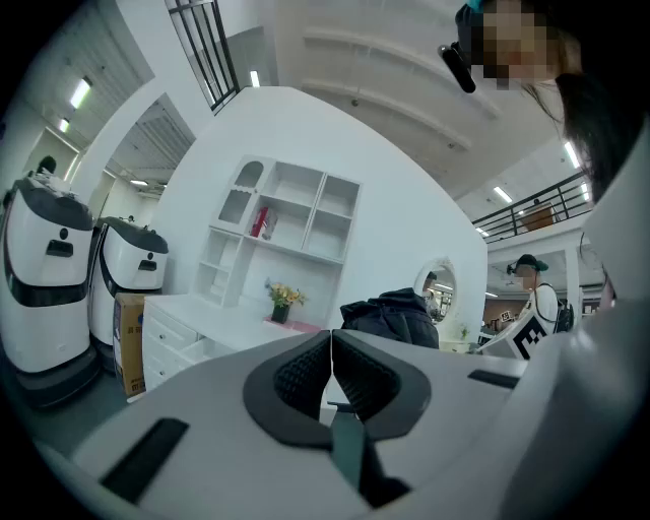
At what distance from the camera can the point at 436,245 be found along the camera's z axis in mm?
1391

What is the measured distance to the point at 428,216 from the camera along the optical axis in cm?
143.3

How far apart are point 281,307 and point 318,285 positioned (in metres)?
0.345

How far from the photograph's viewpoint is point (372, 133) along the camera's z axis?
5.079ft

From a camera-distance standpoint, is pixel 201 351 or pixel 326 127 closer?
pixel 201 351

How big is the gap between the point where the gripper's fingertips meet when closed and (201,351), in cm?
77.2

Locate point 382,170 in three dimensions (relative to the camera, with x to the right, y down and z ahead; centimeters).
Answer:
(58.2, -92.9, 144.8)

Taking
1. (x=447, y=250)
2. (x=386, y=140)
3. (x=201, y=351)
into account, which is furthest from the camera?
(x=386, y=140)

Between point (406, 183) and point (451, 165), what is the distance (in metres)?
4.586

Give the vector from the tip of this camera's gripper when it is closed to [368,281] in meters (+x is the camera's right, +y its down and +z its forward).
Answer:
(0.328, 0.147, 1.123)

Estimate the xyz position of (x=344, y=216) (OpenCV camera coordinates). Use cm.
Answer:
(12.2, -28.6, 104.9)

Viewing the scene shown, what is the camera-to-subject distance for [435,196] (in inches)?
59.31

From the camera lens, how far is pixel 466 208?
3.962 meters

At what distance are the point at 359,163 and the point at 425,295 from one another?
146.2 cm

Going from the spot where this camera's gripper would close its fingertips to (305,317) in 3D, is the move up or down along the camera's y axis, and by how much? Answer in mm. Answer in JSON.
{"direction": "down", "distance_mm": 412}

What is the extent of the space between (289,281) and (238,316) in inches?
17.93

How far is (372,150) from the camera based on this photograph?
148.3 cm

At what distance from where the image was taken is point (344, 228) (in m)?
1.211

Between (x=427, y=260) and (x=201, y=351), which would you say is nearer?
(x=201, y=351)

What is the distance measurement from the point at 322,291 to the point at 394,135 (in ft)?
17.011

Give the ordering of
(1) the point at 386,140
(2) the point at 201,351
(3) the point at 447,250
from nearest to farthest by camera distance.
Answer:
1. (2) the point at 201,351
2. (3) the point at 447,250
3. (1) the point at 386,140

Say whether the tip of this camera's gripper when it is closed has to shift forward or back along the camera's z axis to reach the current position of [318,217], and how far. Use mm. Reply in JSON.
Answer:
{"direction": "forward", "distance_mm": 1045}

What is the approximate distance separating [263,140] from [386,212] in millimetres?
1492

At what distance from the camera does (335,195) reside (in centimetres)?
132.1

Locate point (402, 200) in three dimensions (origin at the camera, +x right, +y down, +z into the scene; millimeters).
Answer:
(763, -580, 1414)

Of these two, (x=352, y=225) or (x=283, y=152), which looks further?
(x=283, y=152)

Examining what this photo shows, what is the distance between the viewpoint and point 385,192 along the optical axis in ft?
4.591
